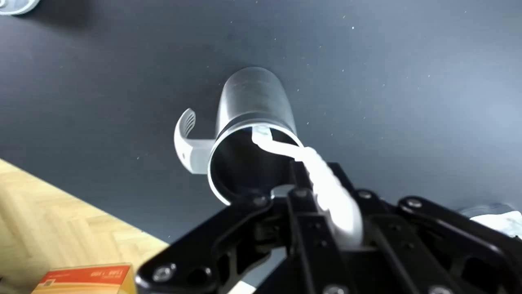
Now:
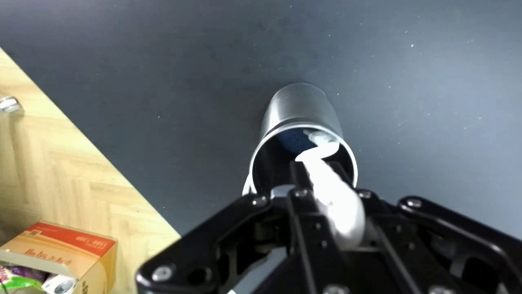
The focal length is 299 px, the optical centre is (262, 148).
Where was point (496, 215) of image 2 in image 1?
[464, 156]
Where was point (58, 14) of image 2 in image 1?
[5, 90]
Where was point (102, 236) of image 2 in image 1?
[115, 264]
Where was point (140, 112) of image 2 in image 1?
[119, 158]
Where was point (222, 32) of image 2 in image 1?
[173, 64]
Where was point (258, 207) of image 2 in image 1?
on the gripper
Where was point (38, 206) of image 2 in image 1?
[43, 256]
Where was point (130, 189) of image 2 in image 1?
hidden
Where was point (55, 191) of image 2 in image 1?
[55, 237]
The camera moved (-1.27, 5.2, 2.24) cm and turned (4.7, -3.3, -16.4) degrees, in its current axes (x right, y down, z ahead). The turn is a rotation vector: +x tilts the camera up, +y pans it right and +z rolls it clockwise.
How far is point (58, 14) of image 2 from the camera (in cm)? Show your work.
In image 1: (5, 90)
Lens distortion: small
Without the rotation = (5, 90) rotated by (-4.7, 3.3, 16.4) degrees = (60, 54)
Disparity in y = 54 − 14 = 40 px
Pixels from centre = 54 − 148 = -94 px
Depth = (focal length × move down − pixels from centre × move ahead) ÷ disparity = (299 × 5.2 − (-94) × 2.24) ÷ 40 = (1554.8 − (-210.56)) ÷ 40 = 1765.36 ÷ 40 = 44.1 cm
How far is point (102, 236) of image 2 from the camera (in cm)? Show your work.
In image 1: (115, 264)
Lens distortion: small
Without the rotation = (115, 264) rotated by (-4.7, 3.3, 16.4) degrees = (102, 244)
Disparity in y = 244 − 236 = 8 px, too small to triangulate
Depth ≈ 151.8 cm
